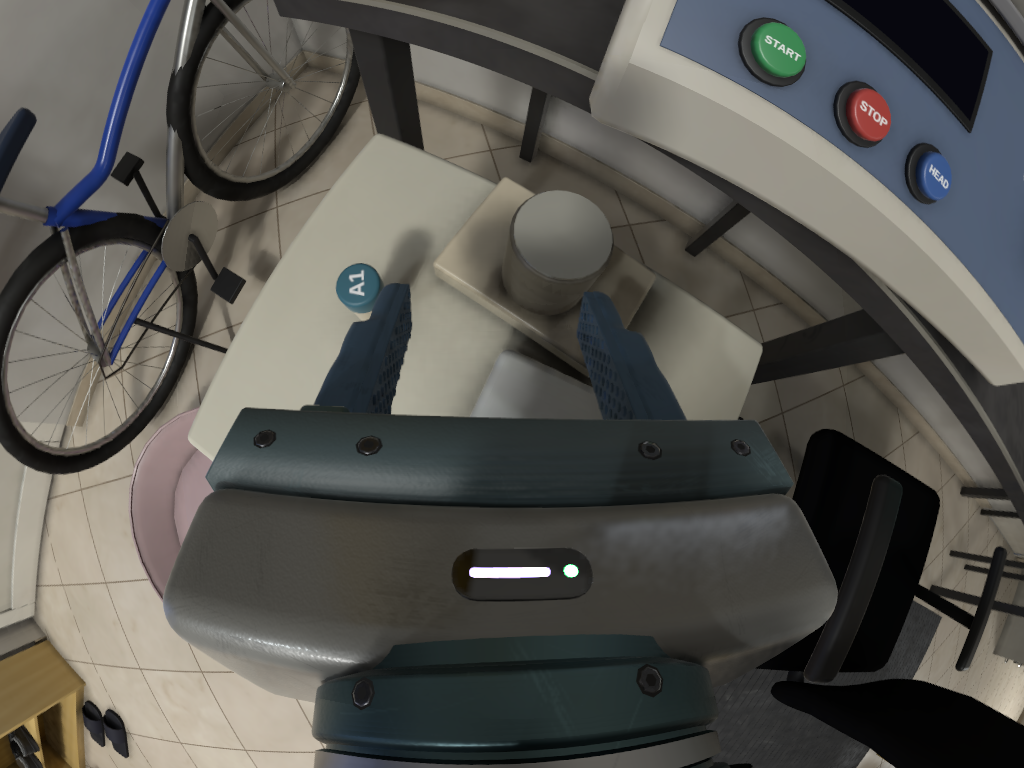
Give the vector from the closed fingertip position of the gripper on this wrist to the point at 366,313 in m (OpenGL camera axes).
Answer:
(-0.070, 0.008, -0.052)

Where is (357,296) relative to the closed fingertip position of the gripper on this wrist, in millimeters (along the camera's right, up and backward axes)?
(-70, 14, -36)

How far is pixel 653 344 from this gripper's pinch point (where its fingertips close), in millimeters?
150

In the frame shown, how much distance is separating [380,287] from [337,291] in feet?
0.072

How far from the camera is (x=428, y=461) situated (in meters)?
0.069

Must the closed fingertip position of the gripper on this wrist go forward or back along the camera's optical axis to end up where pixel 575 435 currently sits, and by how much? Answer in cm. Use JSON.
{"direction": "back", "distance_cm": 8.4}

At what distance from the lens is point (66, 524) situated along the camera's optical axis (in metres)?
0.753

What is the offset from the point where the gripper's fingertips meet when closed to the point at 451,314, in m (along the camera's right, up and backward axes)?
(-0.032, 0.015, -0.102)

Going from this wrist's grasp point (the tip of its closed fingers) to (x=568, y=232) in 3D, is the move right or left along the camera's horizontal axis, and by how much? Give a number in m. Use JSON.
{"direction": "right", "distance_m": 0.033}

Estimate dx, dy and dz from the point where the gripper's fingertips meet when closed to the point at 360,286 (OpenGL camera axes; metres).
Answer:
(-0.068, 0.019, -0.036)

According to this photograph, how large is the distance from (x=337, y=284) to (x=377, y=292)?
0.071ft

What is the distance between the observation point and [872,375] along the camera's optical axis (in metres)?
1.004

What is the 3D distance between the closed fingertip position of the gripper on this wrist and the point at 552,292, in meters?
0.053

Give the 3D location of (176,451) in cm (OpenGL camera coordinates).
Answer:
(-73.1, -14.7, -72.0)

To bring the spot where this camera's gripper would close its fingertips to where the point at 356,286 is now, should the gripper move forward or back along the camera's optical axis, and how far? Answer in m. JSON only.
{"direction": "forward", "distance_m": 0.036}

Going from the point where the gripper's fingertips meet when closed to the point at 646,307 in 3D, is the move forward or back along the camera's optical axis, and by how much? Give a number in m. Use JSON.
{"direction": "forward", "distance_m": 0.114}

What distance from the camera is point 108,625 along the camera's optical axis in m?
0.733

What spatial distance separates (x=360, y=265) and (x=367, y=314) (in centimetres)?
2.8

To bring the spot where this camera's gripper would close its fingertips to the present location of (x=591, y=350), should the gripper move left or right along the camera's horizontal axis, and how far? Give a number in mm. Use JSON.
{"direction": "right", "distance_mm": 33}

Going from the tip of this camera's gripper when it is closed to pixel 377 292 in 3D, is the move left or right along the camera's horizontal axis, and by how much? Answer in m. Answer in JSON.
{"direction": "left", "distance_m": 0.060}
